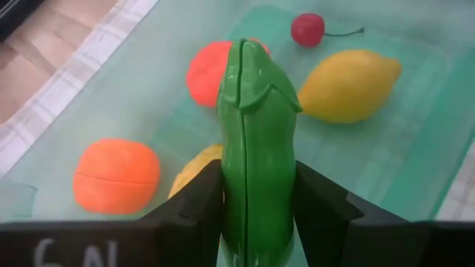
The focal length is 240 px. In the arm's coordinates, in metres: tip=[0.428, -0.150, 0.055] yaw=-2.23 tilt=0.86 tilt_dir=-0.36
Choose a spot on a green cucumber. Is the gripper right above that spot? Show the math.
Green cucumber: pixel (255, 133)
Spot straight below the gripper: (259, 171)
Offset right in the picture ≈ 0.006 m
Offset up in the picture ≈ 0.003 m
Picture right, in the arm's axes = (cos(yaw), sin(yaw)) = (cos(-2.23), sin(-2.23)) = (-0.612, -0.790)
Picture up, in the arm's axes = (-sin(yaw), cos(yaw)) = (0.790, -0.612)
Move = offset right × picture right + offset up × picture up = 0.006 × (-0.612, -0.790) + 0.003 × (0.790, -0.612) = (-0.001, -0.007) m
Goal = tip + move = (0.428, -0.150) + (-0.001, -0.007) = (0.427, -0.157) m
Distance to move = √((-0.001)² + (-0.007)²) = 0.007 m
Lined up (within 0.02 m)? 0.007 < 0.02, so yes
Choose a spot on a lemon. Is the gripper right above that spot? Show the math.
Lemon: pixel (349, 84)
Spot straight below the gripper: (259, 171)
Offset right in the picture ≈ 0.050 m
Offset up in the picture ≈ 0.055 m
Picture right, in the arm's axes = (cos(yaw), sin(yaw)) = (cos(-2.23), sin(-2.23)) = (-0.612, -0.790)
Picture up, in the arm's axes = (-sin(yaw), cos(yaw)) = (0.790, -0.612)
Move = offset right × picture right + offset up × picture up = 0.050 × (-0.612, -0.790) + 0.055 × (0.790, -0.612) = (0.013, -0.073) m
Goal = tip + move = (0.428, -0.150) + (0.013, -0.073) = (0.441, -0.223) m
Distance to move = √(0.013² + (-0.073)²) = 0.074 m
Lined up (within 0.02 m)? 0.074 ≥ 0.02, so no
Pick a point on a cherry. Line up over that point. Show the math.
Cherry: pixel (308, 27)
Spot straight below the gripper: (259, 171)
Offset right in the picture ≈ 0.033 m
Offset up in the picture ≈ 0.116 m
Picture right, in the arm's axes = (cos(yaw), sin(yaw)) = (cos(-2.23), sin(-2.23)) = (-0.612, -0.790)
Picture up, in the arm's axes = (-sin(yaw), cos(yaw)) = (0.790, -0.612)
Move = offset right × picture right + offset up × picture up = 0.033 × (-0.612, -0.790) + 0.116 × (0.790, -0.612) = (0.071, -0.097) m
Goal = tip + move = (0.428, -0.150) + (0.071, -0.097) = (0.499, -0.247) m
Distance to move = √(0.071² + (-0.097)²) = 0.120 m
Lined up before moving (within 0.02 m)? 0.120 ≥ 0.02, so no
